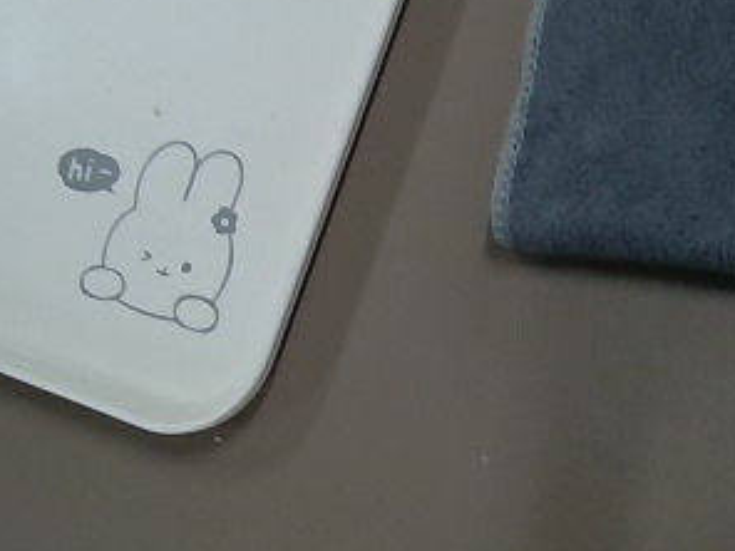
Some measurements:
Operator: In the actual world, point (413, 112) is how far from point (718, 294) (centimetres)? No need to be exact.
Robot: Around 11 cm.
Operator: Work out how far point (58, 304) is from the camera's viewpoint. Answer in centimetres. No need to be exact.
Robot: I'd estimate 41 cm.
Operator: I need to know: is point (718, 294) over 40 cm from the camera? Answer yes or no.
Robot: no
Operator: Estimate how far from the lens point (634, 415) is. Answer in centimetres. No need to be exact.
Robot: Close to 33 cm.
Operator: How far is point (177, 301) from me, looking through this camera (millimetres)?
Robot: It's 393 mm away.
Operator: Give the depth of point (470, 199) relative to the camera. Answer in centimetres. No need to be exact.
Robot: That's 36 cm.
